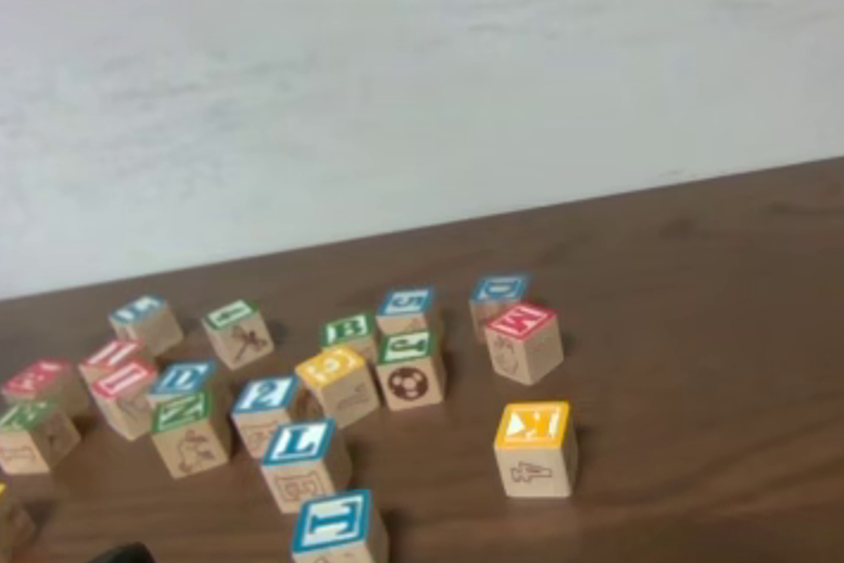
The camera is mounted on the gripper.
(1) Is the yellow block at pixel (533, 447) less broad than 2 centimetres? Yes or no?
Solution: no
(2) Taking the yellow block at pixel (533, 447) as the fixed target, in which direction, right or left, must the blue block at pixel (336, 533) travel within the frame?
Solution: right
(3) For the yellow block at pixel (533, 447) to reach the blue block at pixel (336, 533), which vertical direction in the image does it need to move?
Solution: down
